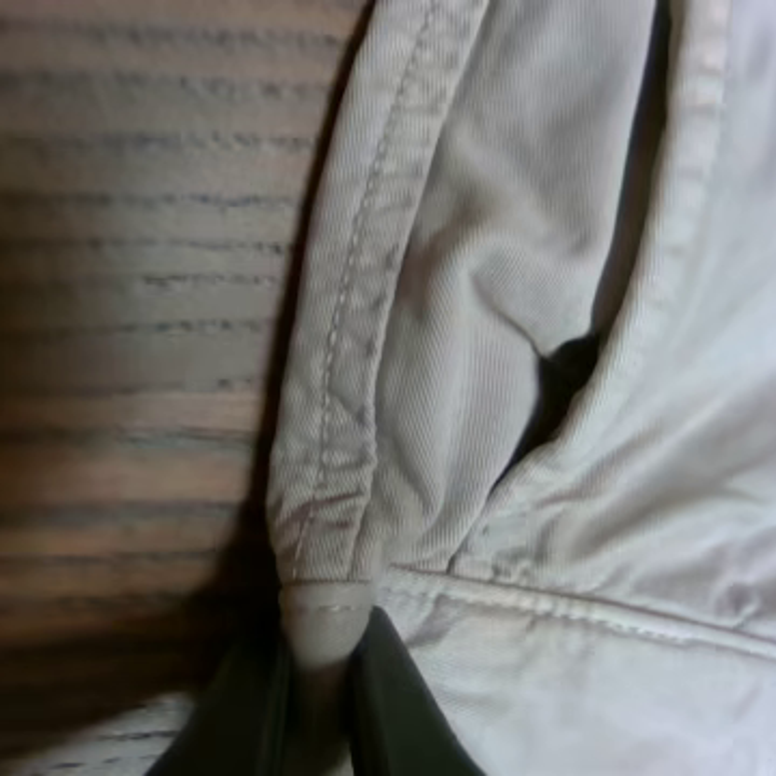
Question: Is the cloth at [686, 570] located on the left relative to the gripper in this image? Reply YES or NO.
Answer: NO

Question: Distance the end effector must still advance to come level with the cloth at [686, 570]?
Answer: ~0.037 metres

